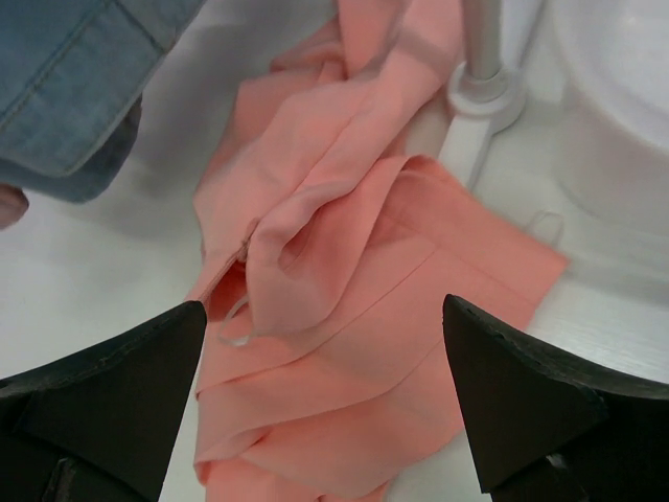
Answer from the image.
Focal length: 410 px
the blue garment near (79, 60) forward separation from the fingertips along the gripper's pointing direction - 14.0 centimeters
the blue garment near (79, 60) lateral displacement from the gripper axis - left: 13.2 centimeters
